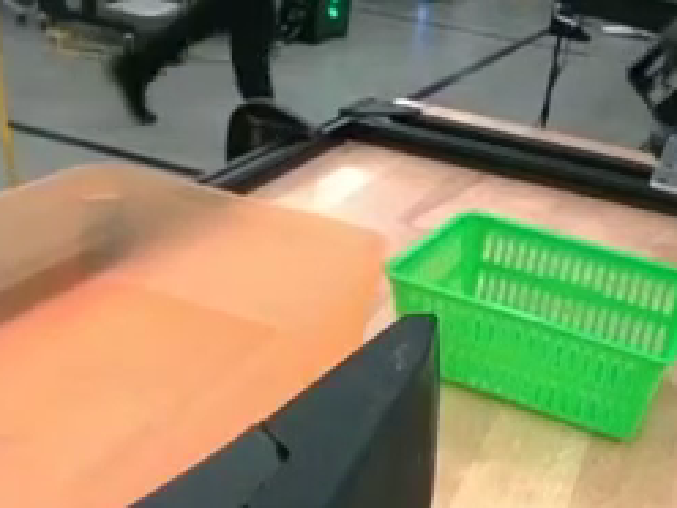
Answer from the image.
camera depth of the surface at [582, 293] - 50.3 centimetres
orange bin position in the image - [4, 345]
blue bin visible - false
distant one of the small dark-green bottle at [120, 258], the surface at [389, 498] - not in the image
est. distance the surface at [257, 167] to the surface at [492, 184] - 19.7 centimetres
